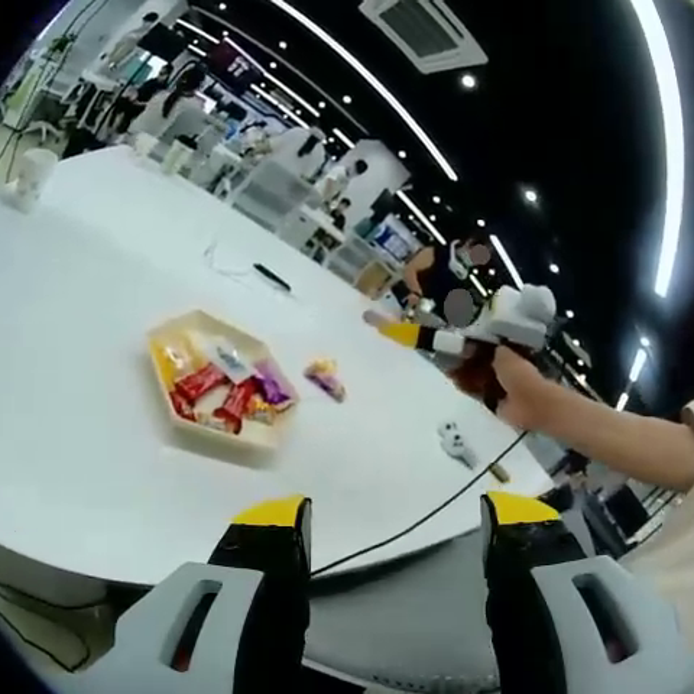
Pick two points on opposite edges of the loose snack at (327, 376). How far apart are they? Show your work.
Real span: about 7.9 cm
Edge pixels: (311, 363), (345, 390)
Span in pixels = sqrt((345 - 311)^2 + (390 - 363)^2) = 43 px
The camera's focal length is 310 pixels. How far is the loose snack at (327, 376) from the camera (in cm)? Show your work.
Distance from the camera = focal length * real span / span in pixels = 310 * 7.9 / 43 = 57.0 cm
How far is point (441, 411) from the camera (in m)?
0.976
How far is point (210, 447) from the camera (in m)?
0.264
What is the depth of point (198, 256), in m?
0.521
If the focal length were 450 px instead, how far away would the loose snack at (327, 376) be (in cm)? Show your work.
Distance from the camera = focal length * real span / span in pixels = 450 * 7.9 / 43 = 82.7 cm
